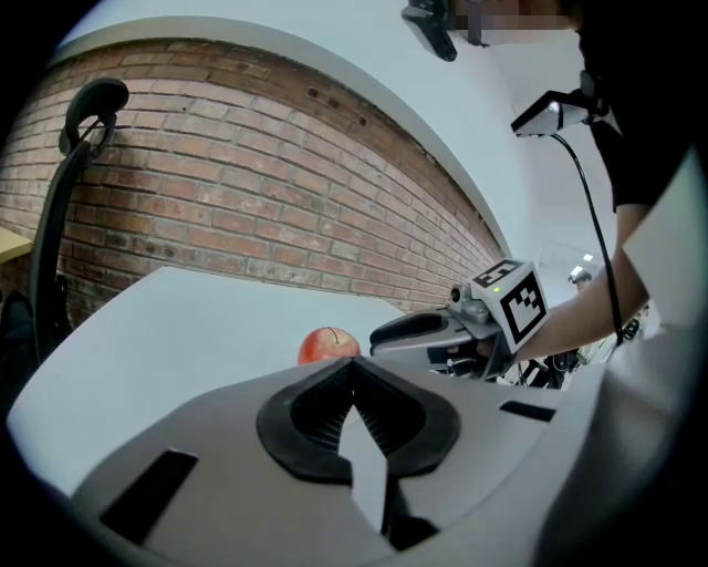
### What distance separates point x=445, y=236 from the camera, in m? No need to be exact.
0.87 m.

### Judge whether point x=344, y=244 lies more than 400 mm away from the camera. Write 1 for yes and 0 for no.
1

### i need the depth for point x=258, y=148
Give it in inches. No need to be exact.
14 in.

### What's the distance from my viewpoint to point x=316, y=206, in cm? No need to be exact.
49 cm.

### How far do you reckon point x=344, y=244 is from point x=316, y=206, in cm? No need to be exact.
16 cm.

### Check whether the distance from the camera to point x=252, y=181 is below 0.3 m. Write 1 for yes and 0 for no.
0

